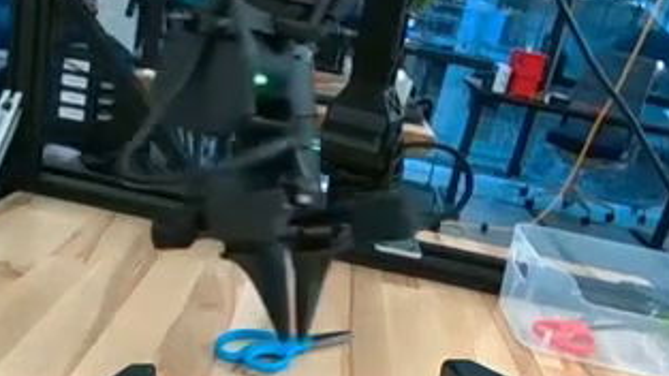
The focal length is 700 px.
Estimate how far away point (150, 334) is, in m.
0.524
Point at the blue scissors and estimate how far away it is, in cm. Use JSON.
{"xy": [249, 349], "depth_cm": 52.0}
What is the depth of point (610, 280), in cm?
73.8
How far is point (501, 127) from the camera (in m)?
3.718
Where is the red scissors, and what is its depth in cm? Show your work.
Location: (563, 332)
Opposite edges: (532, 327), (595, 342)
Span in the image = sqrt((595 - 532)^2 + (342 - 327)^2) = 65 px
Real span ≈ 5.5 cm
Distance from the camera = focal length * real span / span in the image = 700 * 5.5 / 65 = 59.2 cm
